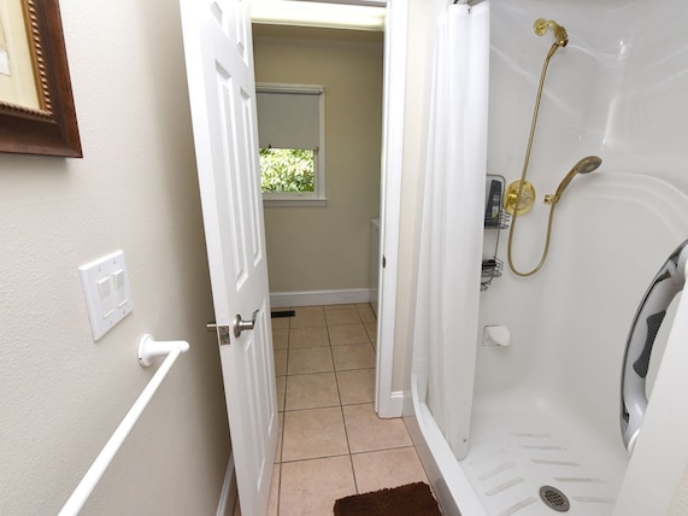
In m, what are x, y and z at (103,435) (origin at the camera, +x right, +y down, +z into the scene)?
(-0.41, 0.30, 0.56)

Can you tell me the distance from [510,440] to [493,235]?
97 centimetres

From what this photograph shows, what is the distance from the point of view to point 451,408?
138 cm

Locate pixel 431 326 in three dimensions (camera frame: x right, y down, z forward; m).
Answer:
(0.39, 0.30, 1.43)

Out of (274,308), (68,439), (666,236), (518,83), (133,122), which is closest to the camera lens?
(68,439)

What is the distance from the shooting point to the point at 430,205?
136 cm

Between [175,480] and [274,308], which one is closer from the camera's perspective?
[175,480]

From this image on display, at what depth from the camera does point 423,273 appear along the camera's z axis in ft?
4.82

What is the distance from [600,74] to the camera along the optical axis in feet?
4.56

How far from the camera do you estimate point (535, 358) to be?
5.63 feet

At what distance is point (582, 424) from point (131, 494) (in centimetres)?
177

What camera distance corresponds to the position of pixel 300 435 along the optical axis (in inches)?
66.9

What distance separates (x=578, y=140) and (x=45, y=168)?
1.85m

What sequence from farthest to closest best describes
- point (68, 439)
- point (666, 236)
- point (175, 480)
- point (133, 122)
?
point (666, 236)
point (175, 480)
point (133, 122)
point (68, 439)

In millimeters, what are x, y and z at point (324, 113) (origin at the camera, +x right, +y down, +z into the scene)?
(-166, -1274, 2864)

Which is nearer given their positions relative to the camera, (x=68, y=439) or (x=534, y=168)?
(x=68, y=439)

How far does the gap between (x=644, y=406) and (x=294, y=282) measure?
2887 millimetres

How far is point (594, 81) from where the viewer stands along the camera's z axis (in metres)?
1.41

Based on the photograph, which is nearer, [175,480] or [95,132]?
[95,132]

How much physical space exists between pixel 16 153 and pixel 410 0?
1.46m

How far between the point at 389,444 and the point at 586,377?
3.25 ft

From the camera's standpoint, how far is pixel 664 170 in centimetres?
120

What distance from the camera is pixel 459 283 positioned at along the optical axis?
1.27 metres
